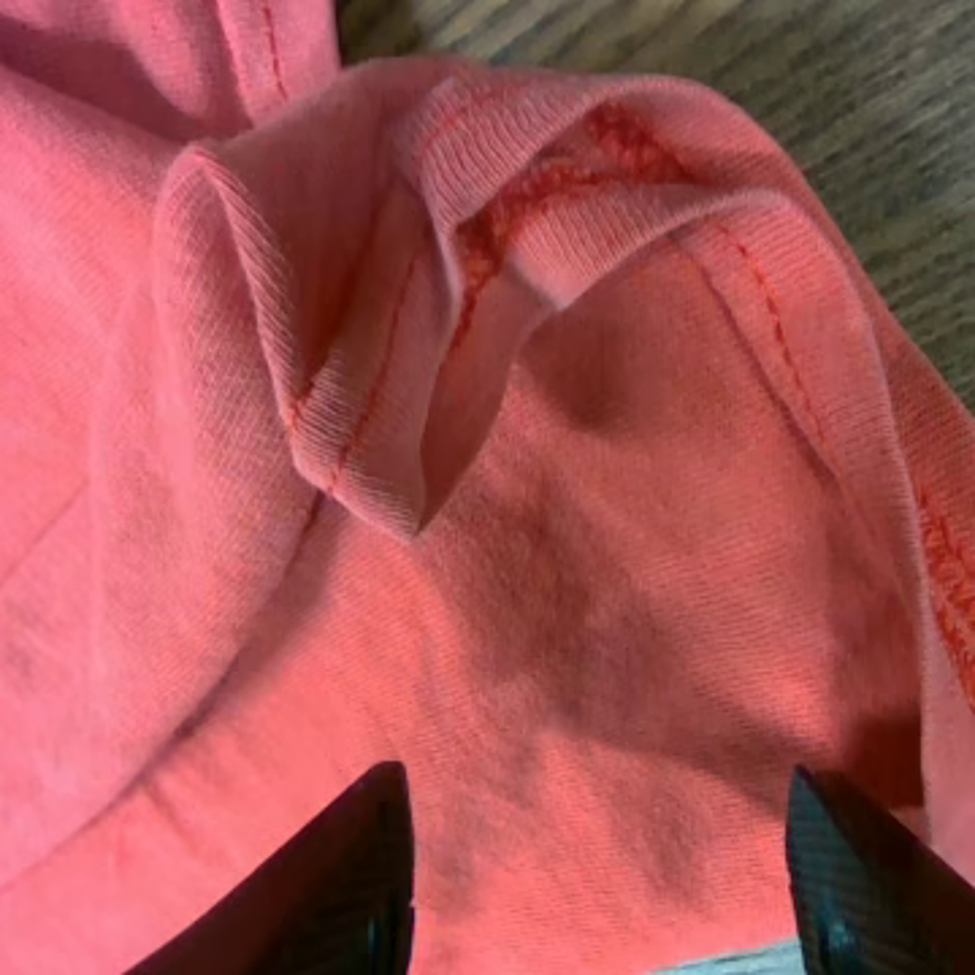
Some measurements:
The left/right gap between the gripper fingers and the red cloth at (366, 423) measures 2.7 cm left.
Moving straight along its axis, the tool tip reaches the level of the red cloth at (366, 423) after 1.8 cm.
